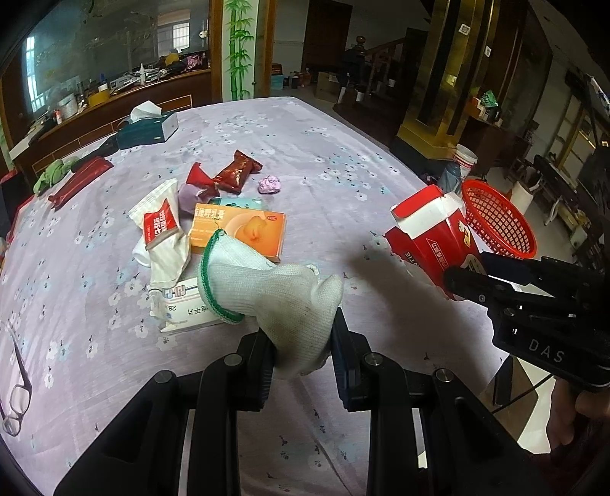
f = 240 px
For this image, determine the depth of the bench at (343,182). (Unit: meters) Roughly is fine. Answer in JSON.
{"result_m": 0.36}
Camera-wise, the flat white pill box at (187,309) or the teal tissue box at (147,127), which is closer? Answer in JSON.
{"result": "flat white pill box"}
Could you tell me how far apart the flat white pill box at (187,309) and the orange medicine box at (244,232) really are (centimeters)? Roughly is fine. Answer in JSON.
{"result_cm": 9}
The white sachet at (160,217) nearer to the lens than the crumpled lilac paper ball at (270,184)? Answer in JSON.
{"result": true}
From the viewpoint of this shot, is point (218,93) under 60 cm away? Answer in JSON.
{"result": false}
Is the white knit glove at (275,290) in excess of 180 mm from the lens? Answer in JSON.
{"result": false}
